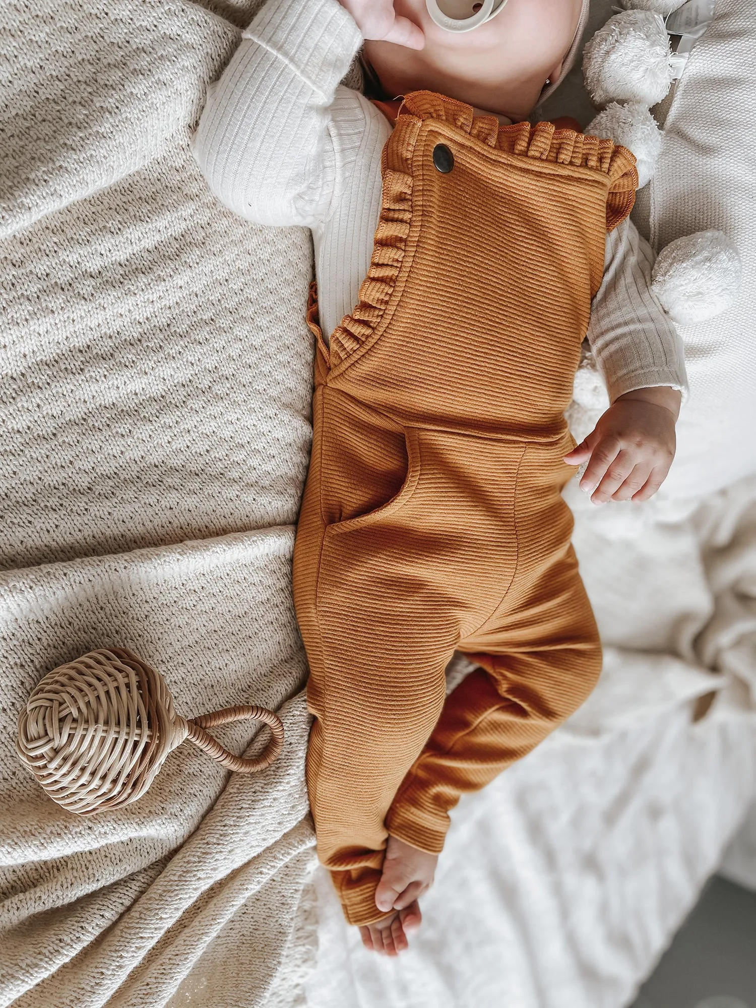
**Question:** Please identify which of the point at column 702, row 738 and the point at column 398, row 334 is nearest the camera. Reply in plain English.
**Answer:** Looks like the point at column 398, row 334.

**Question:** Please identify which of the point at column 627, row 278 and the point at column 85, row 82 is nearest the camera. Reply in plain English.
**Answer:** Looks like the point at column 85, row 82.

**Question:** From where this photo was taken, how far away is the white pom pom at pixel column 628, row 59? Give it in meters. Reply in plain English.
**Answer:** It's about 0.55m away.

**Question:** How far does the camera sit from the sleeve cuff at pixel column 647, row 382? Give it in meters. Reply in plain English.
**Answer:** It's roughly 0.54m from the lens.

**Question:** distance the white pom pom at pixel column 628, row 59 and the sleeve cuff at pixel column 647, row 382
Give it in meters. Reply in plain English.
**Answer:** They're about 0.19m apart.

